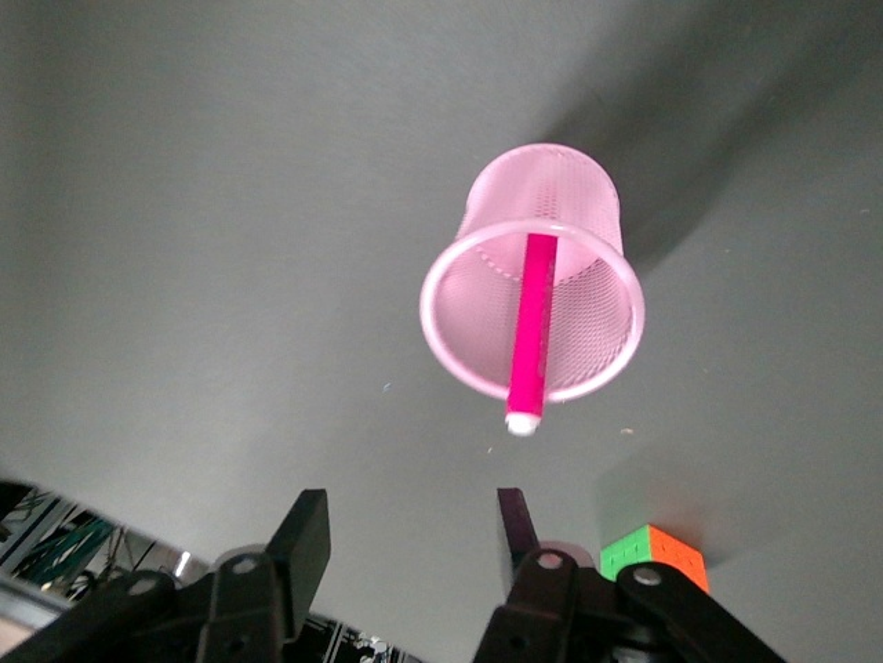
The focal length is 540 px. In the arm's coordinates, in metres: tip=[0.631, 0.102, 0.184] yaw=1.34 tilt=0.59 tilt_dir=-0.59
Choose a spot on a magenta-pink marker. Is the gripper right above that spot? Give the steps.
Magenta-pink marker: at (531, 333)
Going straight down, the gripper lands at: (485, 301)
Gap right in the picture ~ 0.026 m
Gap up in the picture ~ 0.009 m (as if seen from straight overhead; perspective puts the point's pixel below the landing spot)
Picture right, in the arm's axes = (cos(yaw), sin(yaw)) = (cos(1.34), sin(1.34)) = (0.229, 0.973)
Picture up, in the arm's axes = (-sin(yaw), cos(yaw)) = (-0.973, 0.229)
Move = gap right * picture right + gap up * picture up = 0.026 * (0.229, 0.973) + 0.009 * (-0.973, 0.229) = (-0.003, 0.027) m
Target = tip + move = (0.631, 0.102) + (-0.003, 0.027) = (0.628, 0.129) m
Distance to move = sqrt((-0.003)**2 + 0.027**2) = 0.027 m
Lined up (within 0.02 m)? 0.027 >= 0.02, so no
